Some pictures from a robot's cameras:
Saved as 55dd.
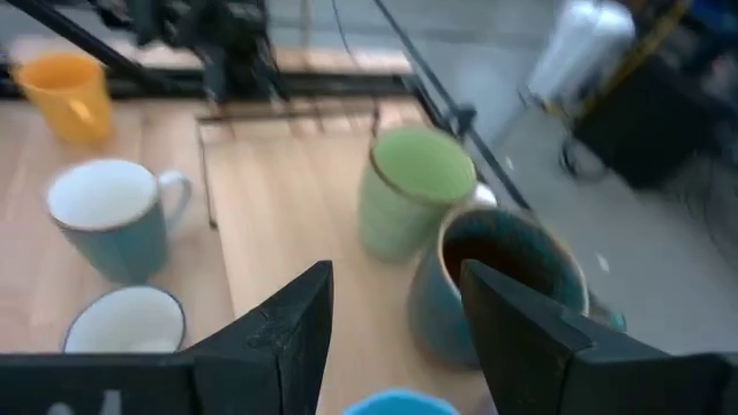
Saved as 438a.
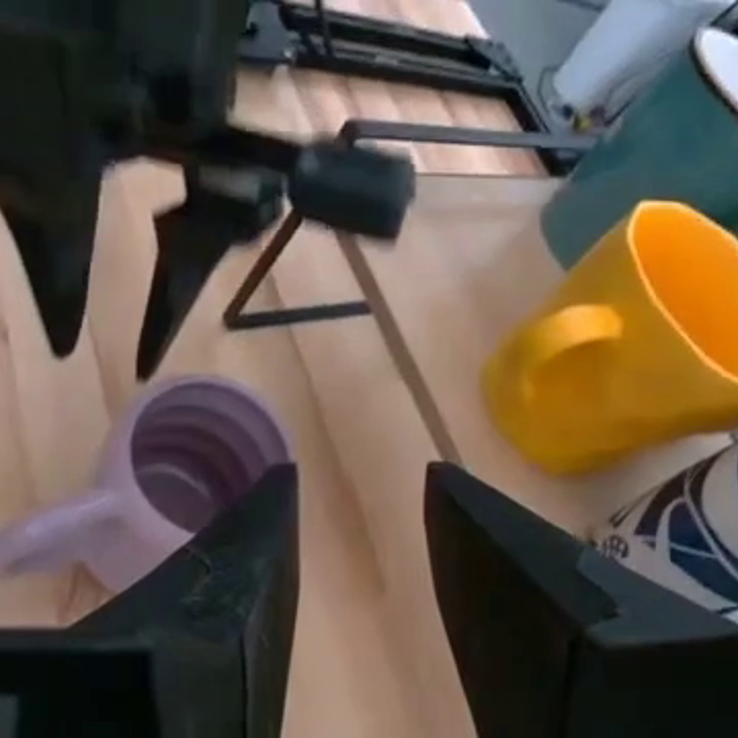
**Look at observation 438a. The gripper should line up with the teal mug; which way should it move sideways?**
right

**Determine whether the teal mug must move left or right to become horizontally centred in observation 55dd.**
right

